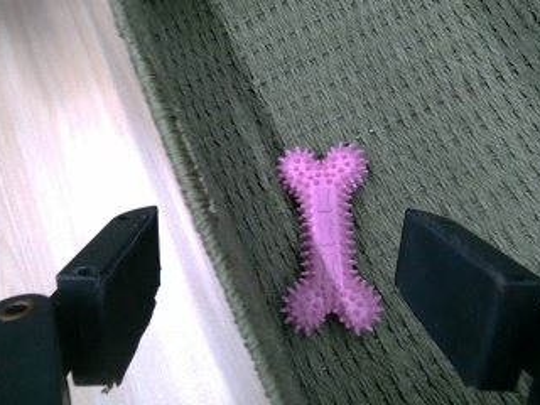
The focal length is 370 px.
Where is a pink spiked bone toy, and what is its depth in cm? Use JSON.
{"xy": [331, 291], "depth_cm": 21.4}
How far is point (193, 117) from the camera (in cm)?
28.2
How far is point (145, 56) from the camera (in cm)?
16.7
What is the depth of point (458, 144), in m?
0.249
